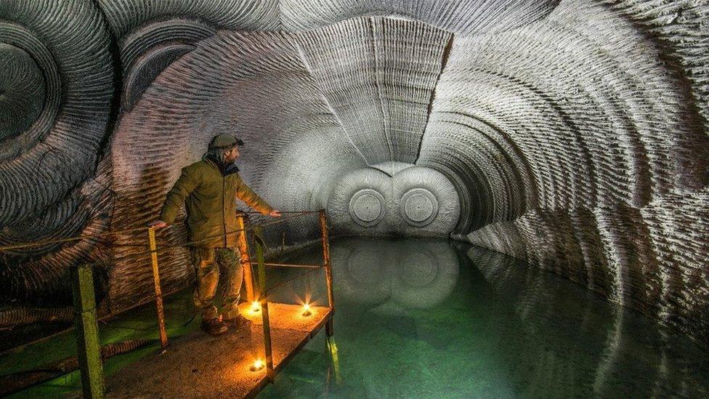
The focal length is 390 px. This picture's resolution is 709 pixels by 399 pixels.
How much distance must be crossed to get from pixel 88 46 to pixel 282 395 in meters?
3.23

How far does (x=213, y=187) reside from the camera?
337cm

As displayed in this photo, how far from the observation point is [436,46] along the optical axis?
3463mm

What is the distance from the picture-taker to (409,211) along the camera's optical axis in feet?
36.3

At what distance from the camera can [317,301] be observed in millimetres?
5328

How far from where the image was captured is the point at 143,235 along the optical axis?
4523mm

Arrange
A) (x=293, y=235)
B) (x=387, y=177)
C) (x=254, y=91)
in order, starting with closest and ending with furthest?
(x=254, y=91), (x=293, y=235), (x=387, y=177)

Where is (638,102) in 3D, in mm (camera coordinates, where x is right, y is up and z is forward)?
(2132, 724, 2902)

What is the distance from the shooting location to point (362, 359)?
3648 mm

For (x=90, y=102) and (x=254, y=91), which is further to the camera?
(x=254, y=91)

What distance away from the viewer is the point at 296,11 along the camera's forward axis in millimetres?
3158

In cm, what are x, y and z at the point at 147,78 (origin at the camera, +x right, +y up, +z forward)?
(-192, 113, 359)

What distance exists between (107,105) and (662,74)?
4492 millimetres

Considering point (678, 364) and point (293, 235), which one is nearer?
point (678, 364)

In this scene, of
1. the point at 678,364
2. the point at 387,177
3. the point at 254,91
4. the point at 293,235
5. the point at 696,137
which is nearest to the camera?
the point at 696,137

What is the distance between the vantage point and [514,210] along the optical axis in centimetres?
653

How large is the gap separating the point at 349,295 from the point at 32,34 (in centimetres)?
448

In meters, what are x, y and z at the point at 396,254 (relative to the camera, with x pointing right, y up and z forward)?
(0.98, -1.25, 8.91)

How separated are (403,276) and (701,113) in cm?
490

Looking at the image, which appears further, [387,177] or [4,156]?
[387,177]

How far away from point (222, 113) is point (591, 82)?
387 cm

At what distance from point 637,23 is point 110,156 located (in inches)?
177

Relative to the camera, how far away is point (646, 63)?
259 cm
